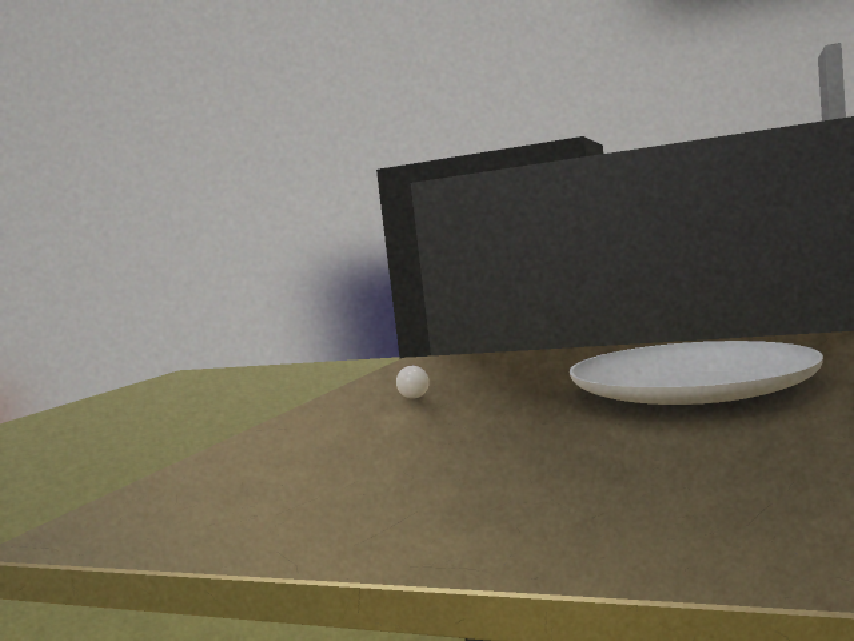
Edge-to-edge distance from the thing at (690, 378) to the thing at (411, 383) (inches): 7
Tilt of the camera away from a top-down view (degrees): 84
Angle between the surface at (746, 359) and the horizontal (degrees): 24
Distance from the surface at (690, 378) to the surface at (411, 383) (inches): 13
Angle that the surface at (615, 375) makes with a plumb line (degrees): 71
